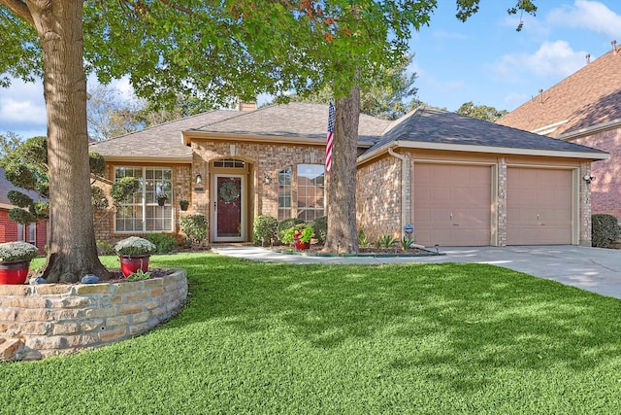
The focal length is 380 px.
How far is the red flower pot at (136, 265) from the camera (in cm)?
452.7
